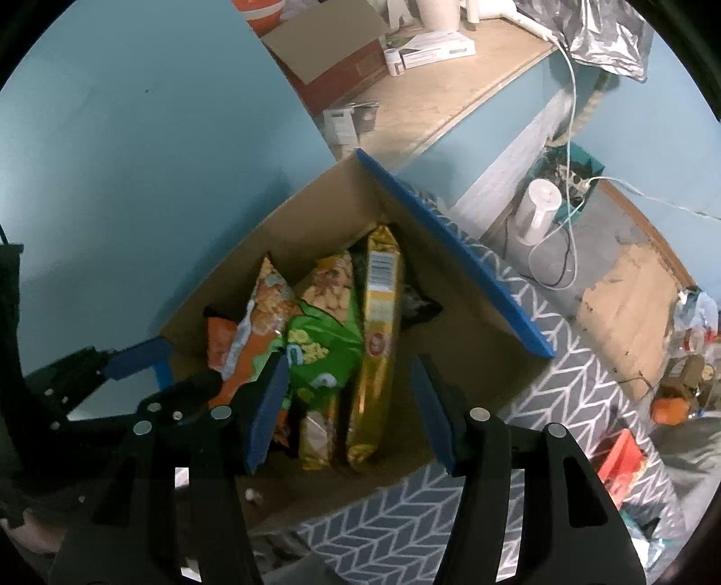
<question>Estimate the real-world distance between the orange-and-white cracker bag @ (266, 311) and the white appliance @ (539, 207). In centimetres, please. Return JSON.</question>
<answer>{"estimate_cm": 82.5}</answer>
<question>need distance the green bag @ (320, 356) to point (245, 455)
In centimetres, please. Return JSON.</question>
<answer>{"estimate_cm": 14.7}</answer>
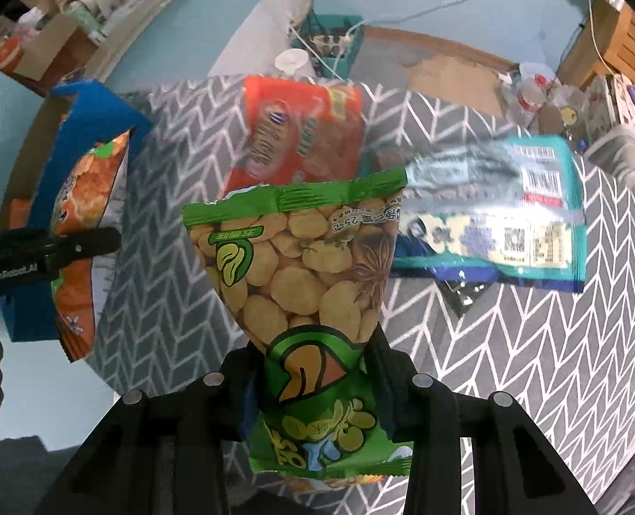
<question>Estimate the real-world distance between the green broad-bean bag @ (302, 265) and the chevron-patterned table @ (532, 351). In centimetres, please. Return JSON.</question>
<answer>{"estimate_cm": 20.8}</answer>
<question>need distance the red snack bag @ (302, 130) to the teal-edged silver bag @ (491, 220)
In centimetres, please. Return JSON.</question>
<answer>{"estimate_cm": 14.3}</answer>
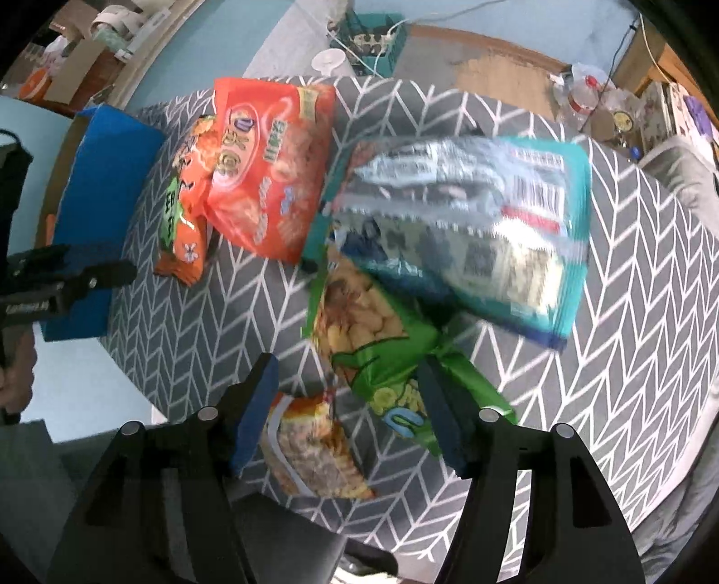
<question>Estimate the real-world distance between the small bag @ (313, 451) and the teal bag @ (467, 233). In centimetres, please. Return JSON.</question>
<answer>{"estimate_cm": 16.3}</answer>
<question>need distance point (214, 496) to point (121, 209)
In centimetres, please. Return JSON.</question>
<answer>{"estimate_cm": 36.4}</answer>
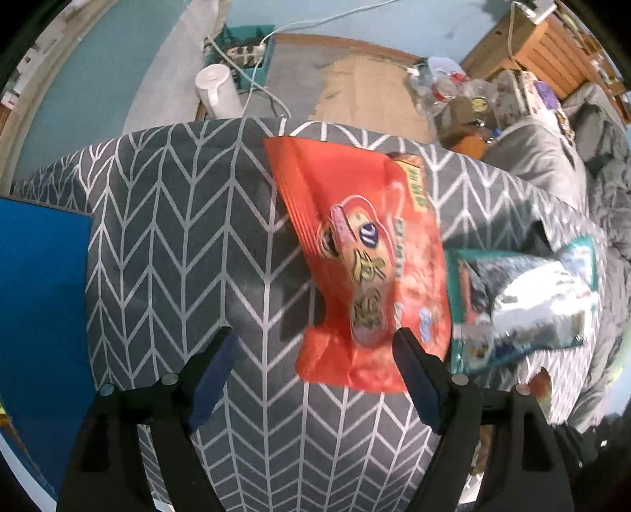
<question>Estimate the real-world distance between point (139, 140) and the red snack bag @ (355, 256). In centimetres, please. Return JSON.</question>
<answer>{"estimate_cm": 16.8}</answer>
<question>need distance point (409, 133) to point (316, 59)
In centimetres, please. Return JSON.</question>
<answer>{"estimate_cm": 55.8}</answer>
